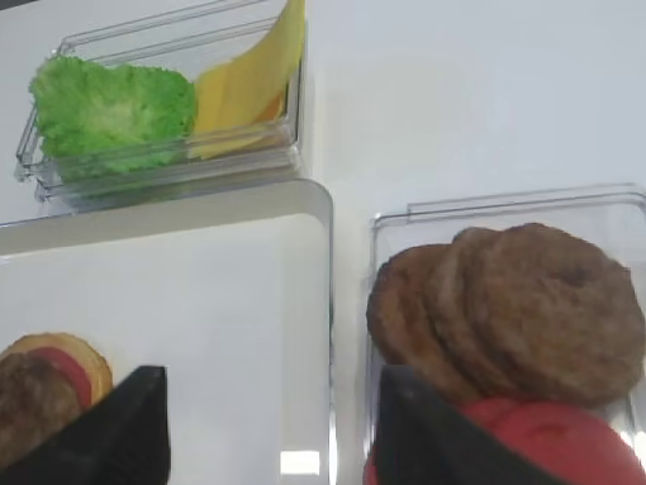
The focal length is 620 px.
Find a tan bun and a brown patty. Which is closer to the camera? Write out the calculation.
Tan bun: pixel (77, 348), depth: about 38.6 cm
Brown patty: pixel (554, 309), depth: about 28.7 cm
Comparison: 28.7 < 38.6
Closer: brown patty
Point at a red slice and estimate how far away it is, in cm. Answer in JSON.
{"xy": [556, 436], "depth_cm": 27.4}
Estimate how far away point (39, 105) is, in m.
0.418
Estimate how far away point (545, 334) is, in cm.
27.8
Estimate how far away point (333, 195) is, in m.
0.417
